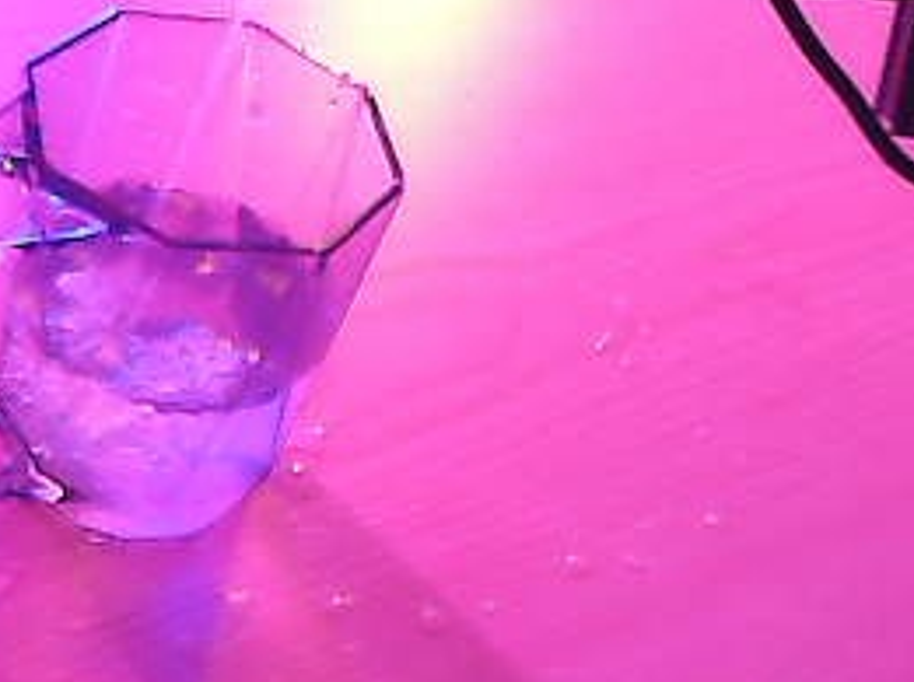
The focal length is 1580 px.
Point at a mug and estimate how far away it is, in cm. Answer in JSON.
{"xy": [127, 260], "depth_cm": 31.0}
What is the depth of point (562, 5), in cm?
62.0
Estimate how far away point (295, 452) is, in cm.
41.4
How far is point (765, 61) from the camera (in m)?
0.624
